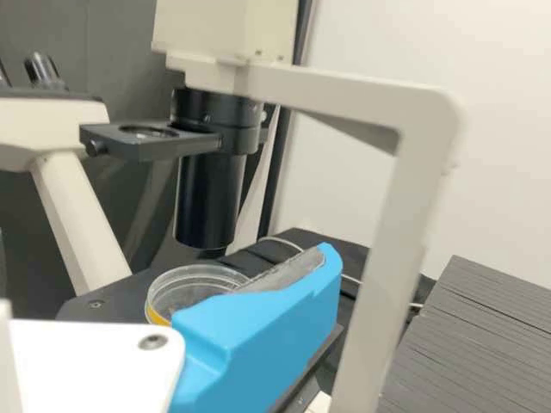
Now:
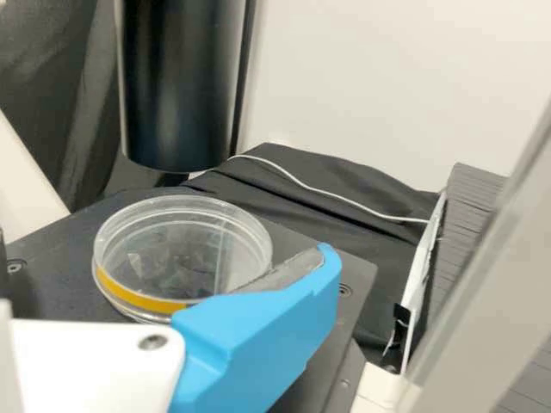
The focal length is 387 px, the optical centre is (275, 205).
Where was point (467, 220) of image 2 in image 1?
[450, 303]
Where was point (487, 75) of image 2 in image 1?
[488, 178]
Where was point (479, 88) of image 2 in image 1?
[482, 188]
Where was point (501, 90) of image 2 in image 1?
[501, 191]
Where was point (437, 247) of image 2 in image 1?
[413, 322]
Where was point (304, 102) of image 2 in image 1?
[329, 194]
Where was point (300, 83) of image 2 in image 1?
[325, 178]
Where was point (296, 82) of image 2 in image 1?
[322, 177]
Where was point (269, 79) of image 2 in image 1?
[300, 174]
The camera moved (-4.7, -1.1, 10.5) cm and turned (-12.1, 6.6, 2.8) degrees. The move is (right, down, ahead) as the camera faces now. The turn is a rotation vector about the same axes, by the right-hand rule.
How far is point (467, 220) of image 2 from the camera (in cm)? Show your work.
Match in image 1: (450, 303)
Lens distortion: small
Corrected for the turn = (450, 303) rotated by (12.1, -6.6, -2.8) degrees = (397, 210)
Shift in x = 397 - 467 = -70 px
Pixels from centre = 397 - 275 = 122 px
Depth = (focal length * move right - pixels from centre * move ahead) / shift = (387 * (-4.7) - 122 * 10.5) / (-70) = (-1818.9 - 1281) / (-70) = -3099.9 / (-70) = 44.3 cm
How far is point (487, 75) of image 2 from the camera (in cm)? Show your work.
Match in image 1: (488, 178)
Lens distortion: small
Corrected for the turn = (488, 178) rotated by (12.1, -6.6, -2.8) degrees = (437, 88)
Shift in x = 437 - 487 = -50 px
Pixels from centre = 437 - 275 = 162 px
Depth = (focal length * move right - pixels from centre * move ahead) / shift = (387 * (-4.7) - 162 * 10.5) / (-50) = (-1818.9 - 1701) / (-50) = -3519.9 / (-50) = 70.4 cm
